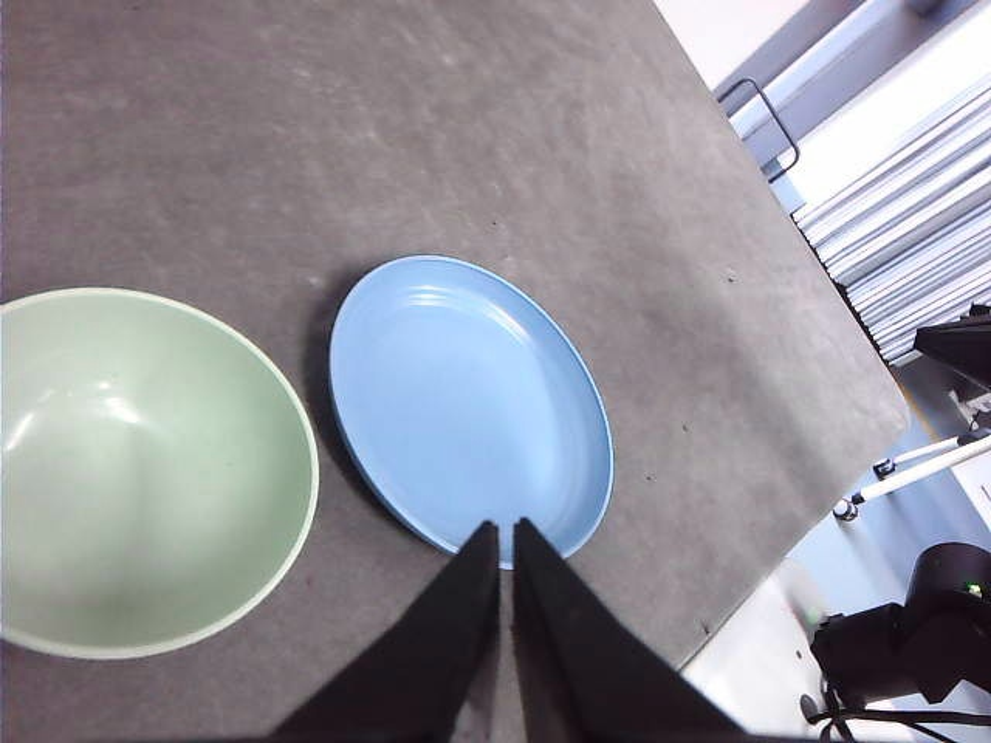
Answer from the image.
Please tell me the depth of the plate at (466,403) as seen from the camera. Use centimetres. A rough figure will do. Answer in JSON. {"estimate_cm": 43}
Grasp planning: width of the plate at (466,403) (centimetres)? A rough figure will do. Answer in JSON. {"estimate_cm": 19}
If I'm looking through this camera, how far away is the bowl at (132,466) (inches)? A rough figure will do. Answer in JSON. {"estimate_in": 12}
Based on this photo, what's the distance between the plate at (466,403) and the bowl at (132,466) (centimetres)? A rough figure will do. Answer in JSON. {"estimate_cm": 19}
